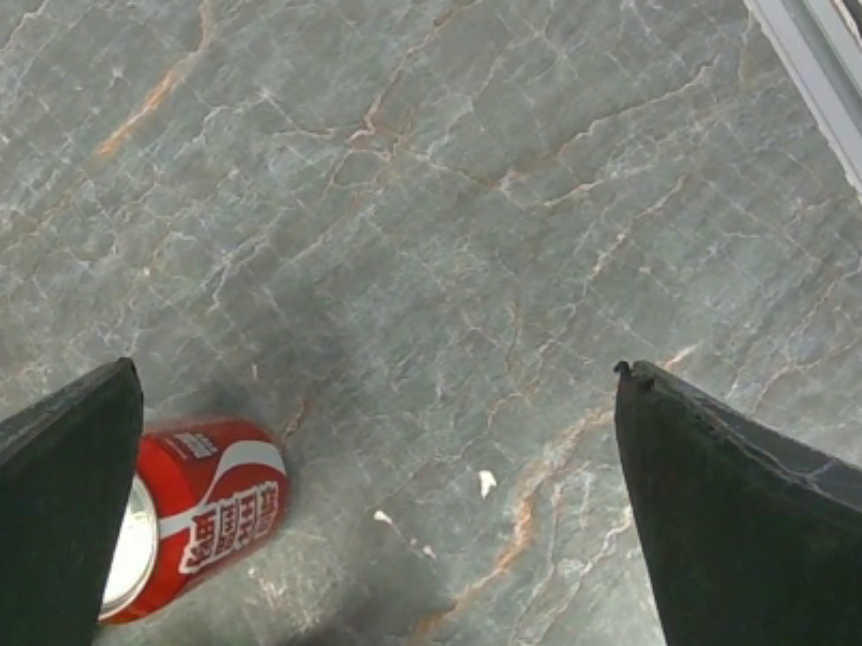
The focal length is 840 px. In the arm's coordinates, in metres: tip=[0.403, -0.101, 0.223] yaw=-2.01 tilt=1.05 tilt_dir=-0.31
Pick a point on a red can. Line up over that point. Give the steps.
Red can: at (210, 486)
Going straight down, the gripper lands at: (489, 407)
Error right in the picture ≈ -0.087 m
Error up in the picture ≈ -0.028 m
Picture right, in the arm's axes = (cos(yaw), sin(yaw)) = (cos(-2.01), sin(-2.01)) = (-0.425, -0.905)
Picture up, in the arm's axes = (-sin(yaw), cos(yaw)) = (0.905, -0.425)
Move = error right · picture right + error up · picture up = -0.087 · (-0.425, -0.905) + (-0.028) · (0.905, -0.425) = (0.012, 0.091) m
New position = tip + move = (0.403, -0.101) + (0.012, 0.091) = (0.415, -0.010) m
Length of the move = √(0.012² + 0.091²) = 0.092 m
Lined up already (within 0.02 m)? 0.092 ≥ 0.02, so no
